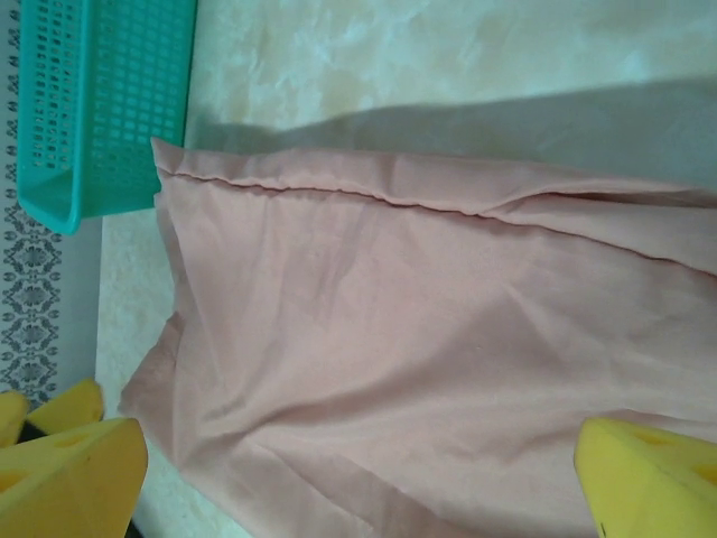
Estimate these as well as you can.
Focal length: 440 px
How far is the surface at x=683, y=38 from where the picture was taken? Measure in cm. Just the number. 17.2
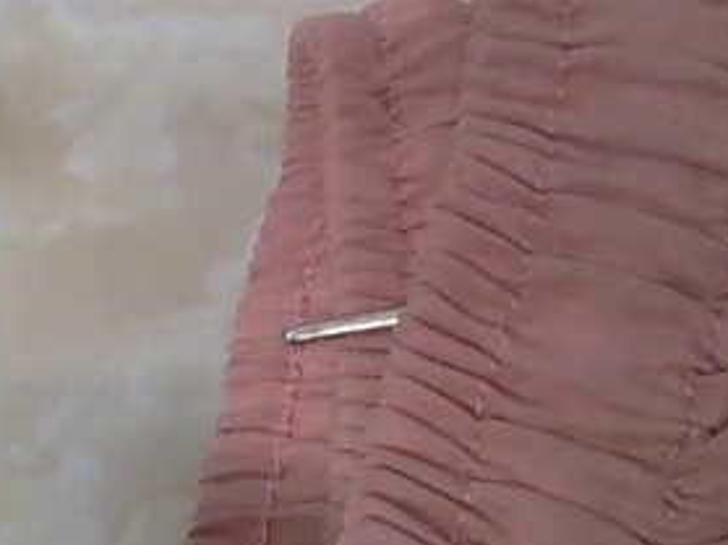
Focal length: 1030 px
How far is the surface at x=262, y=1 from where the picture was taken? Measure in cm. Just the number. 27.0
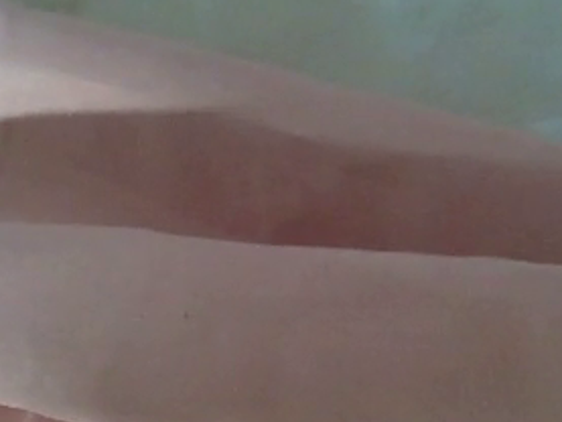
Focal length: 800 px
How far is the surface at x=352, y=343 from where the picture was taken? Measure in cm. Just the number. 11.6
